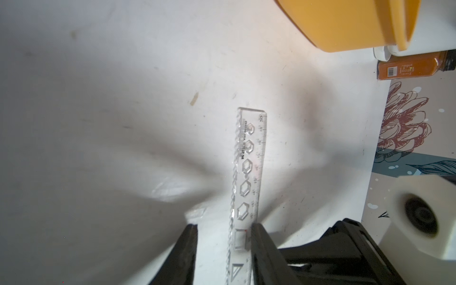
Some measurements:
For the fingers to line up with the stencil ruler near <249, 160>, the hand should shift 0.018 m to the right.
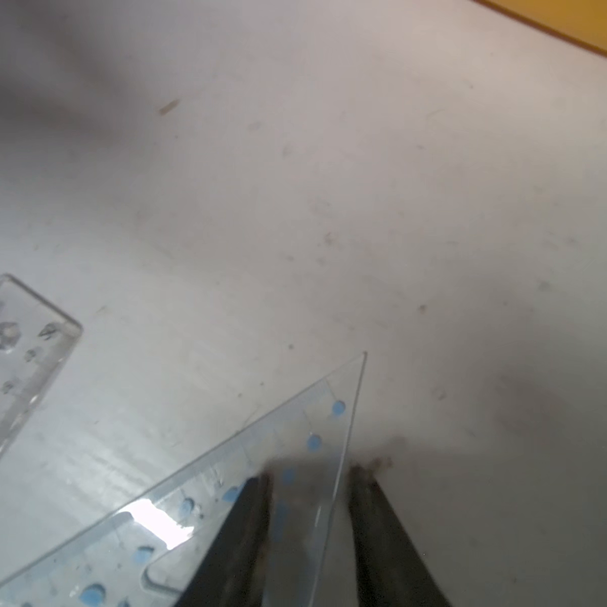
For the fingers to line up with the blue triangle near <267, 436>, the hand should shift 0.012 m to the left.
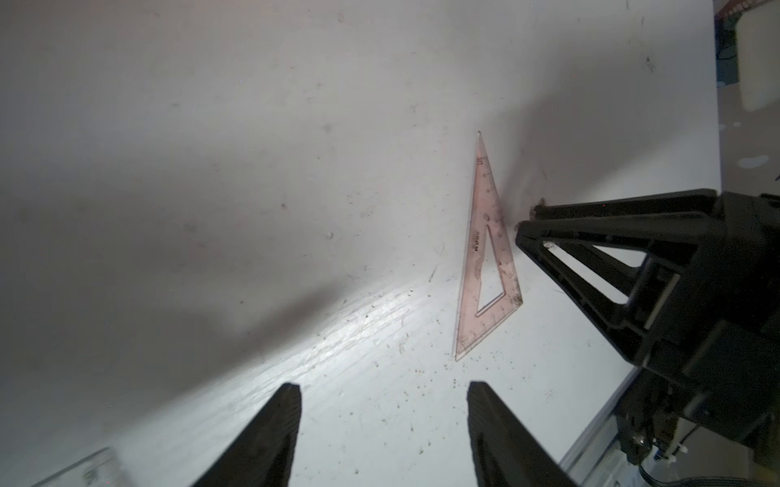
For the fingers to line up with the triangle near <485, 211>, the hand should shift 0.066 m to the right.
